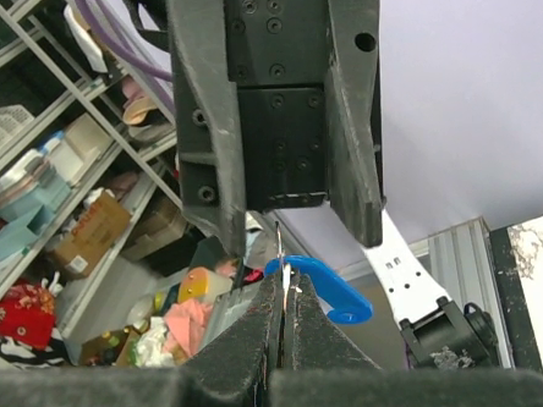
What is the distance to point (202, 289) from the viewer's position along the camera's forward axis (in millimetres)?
2278

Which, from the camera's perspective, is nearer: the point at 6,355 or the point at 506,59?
the point at 506,59

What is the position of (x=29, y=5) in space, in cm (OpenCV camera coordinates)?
(-108.2, -88.9, 226.3)

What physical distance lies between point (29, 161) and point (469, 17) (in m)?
2.036

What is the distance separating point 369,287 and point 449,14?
43.7cm

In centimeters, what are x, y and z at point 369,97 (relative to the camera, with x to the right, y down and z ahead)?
(3.3, -3.5, 16.0)

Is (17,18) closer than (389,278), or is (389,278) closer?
(389,278)

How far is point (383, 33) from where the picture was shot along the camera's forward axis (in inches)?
23.90

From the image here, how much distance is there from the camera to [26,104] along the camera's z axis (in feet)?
8.246

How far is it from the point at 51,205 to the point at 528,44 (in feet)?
6.688

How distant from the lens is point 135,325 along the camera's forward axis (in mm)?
2294

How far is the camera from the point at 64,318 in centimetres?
199.0

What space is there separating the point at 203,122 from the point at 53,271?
7.129 feet

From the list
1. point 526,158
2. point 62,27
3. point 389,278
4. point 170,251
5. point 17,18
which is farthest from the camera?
point 170,251

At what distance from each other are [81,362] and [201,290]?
23.25 inches

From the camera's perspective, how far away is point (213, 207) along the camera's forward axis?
191 mm

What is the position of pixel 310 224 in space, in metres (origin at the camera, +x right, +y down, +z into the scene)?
(0.068, 0.036, 0.833)

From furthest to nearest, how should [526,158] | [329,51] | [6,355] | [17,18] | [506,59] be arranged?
[17,18] > [6,355] > [526,158] > [506,59] > [329,51]

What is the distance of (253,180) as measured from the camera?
0.203m

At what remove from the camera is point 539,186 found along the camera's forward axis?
0.699 m

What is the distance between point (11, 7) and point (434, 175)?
2.269m

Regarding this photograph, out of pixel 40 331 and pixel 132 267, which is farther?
pixel 132 267

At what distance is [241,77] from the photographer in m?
0.185
